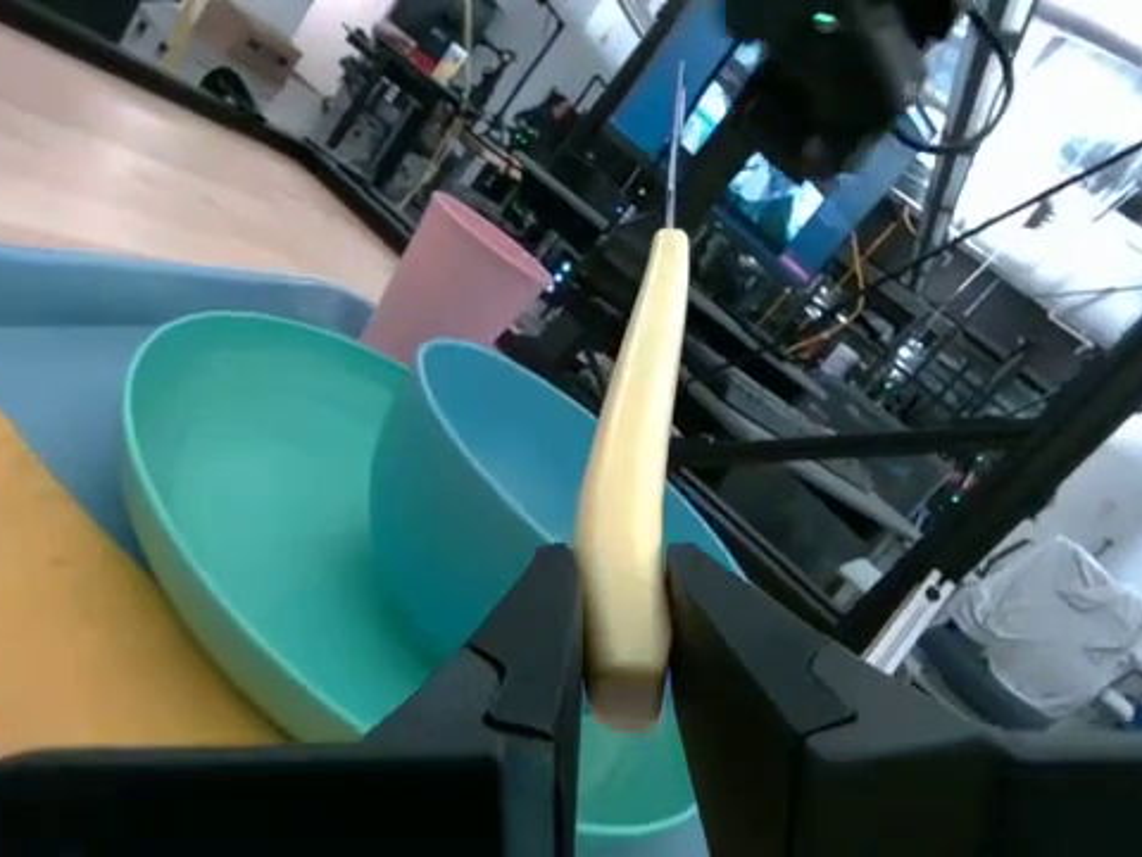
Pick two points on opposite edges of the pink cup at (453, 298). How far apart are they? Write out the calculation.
Physical size ≈ 6.7 cm
Edges: (400, 262), (503, 331)
Size in the image = √((503 − 400)² + (331 − 262)²) = 124 px
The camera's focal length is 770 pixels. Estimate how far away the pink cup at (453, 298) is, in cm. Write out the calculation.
Distance from the camera = focal length × physical size ÷ size in the image = 770 × 6.7 ÷ 124 = 41.6 cm
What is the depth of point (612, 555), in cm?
9.8
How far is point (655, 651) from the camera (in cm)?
9.1
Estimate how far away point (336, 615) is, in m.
0.246
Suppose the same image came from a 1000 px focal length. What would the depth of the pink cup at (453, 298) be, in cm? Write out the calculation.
Distance from the camera = focal length × physical size ÷ size in the image = 1000 × 6.7 ÷ 124 = 54.0 cm
